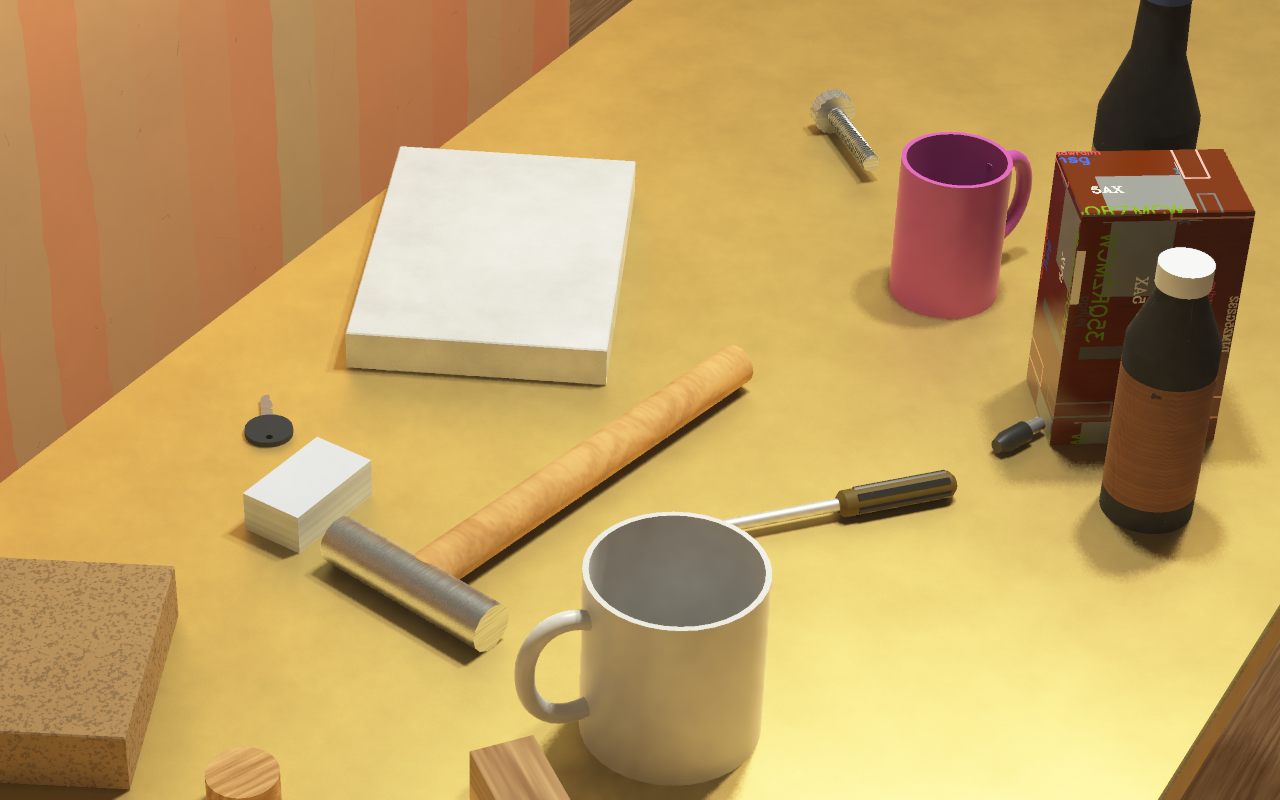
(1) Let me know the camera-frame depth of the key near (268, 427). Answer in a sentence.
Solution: The camera's distance to the key near (268, 427) comes out to 1.58 m.
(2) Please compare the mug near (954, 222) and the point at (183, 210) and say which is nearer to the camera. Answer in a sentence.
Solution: Looking at the mug near (954, 222) and the point at (183, 210), what sits nearer the lens is the mug near (954, 222).
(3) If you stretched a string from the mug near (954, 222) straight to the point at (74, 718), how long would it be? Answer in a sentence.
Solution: The distance separating the mug near (954, 222) and the point at (74, 718) is roughly 0.62 m.
